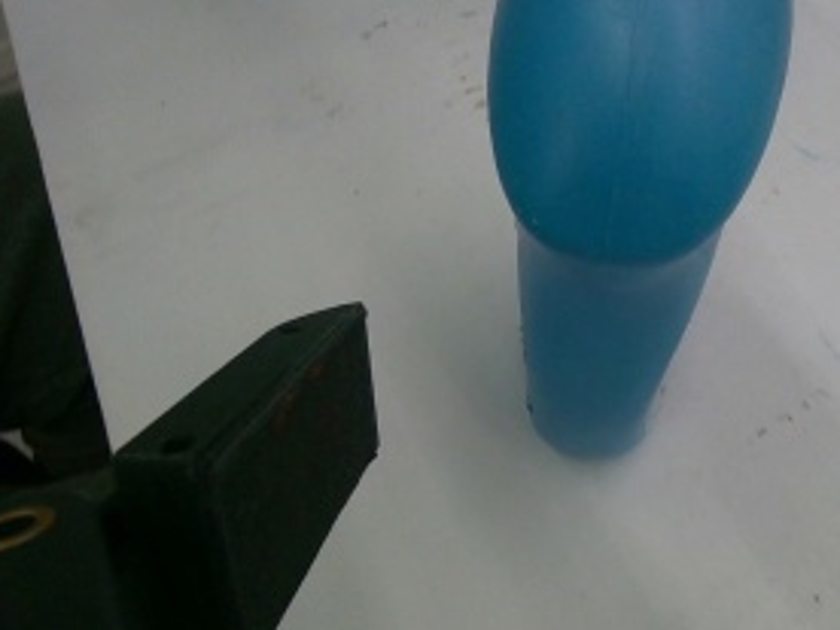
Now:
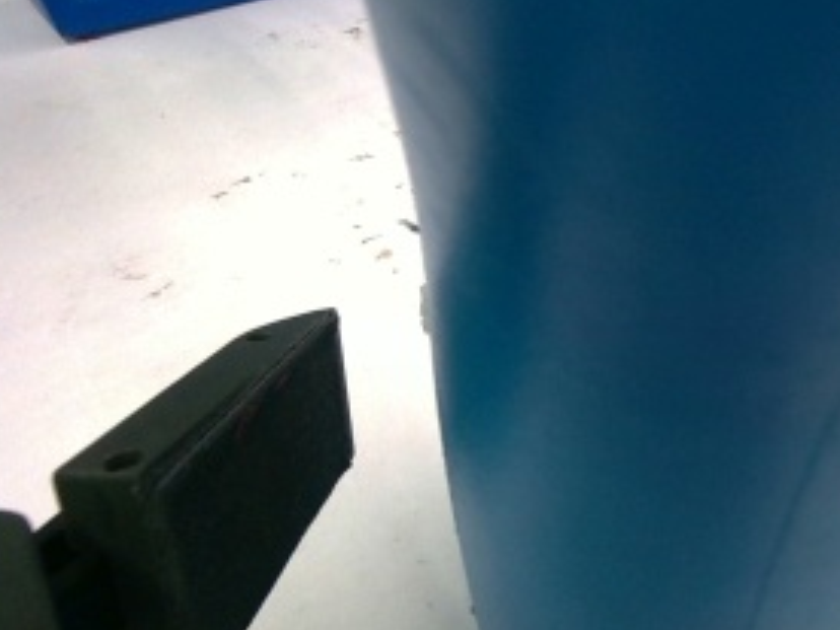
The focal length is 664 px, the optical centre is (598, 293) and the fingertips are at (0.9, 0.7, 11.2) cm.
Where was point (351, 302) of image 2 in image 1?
[454, 149]
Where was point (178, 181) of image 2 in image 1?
[336, 19]
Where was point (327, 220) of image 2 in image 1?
[443, 69]
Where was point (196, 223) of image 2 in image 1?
[352, 58]
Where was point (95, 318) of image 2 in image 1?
[296, 126]
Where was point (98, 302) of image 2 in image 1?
[294, 116]
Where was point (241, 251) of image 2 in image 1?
[385, 87]
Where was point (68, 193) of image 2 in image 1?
[260, 18]
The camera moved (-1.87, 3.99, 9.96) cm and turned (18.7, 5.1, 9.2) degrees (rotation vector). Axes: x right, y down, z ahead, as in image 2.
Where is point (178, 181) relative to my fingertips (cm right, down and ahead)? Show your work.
In image 1: (336, 19)
Lens distortion: small
Corrected for the turn = (336, 19) rotated by (-18.7, -5.1, -9.2) degrees = (262, 291)
Parallax in y = 291 - 181 = 110 px
Pixels from centre = 291 - 293 = -2 px
Depth = (focal length × move down - pixels from centre × move ahead) / parallax = (664 × 3.99 - (-2) × 9.96) / 110 = (2649.36 - (-19.92)) / 110 = 2669.28 / 110 = 24.3 cm
Right of the camera ≈ -15.6 cm
Down from the camera ≈ -4.2 cm
Offset = (right, down, depth) - fingertips = (-15.6, -4.2, 24.3) - (0.9, 0.7, 11.2) = (-16.5, -4.9, 13.1) cm
Is that point where the fingertips would close? no
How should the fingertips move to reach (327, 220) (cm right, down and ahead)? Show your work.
In image 1: (443, 69)
Lens distortion: small
Corrected for the turn = (443, 69) rotated by (-18.7, -5.1, -9.2) degrees = (372, 321)
Parallax in y = 321 - 220 = 101 px
Pixels from centre = 321 - 293 = 28 px
Depth = (focal length × move down - pixels from centre × move ahead) / parallax = (664 × 3.99 - 28 × 9.96) / 101 = (2649.36 - 278.88) / 101 = 2370.48 / 101 = 23.5 cm
Right of the camera = (x - centre x) × depth / focal length = (327 - 598) × 23.5 / 664 = -9.6 cm
Down from the camera = (y - centre y) × depth / focal length = (220 - 293) × 23.5 / 664 = -2.6 cm
Offset = (right, down, depth) - fingertips = (-9.6, -2.6, 23.5) - (0.9, 0.7, 11.2) = (-10.5, -3.3, 12.3) cm
Is that point where the fingertips would close? no
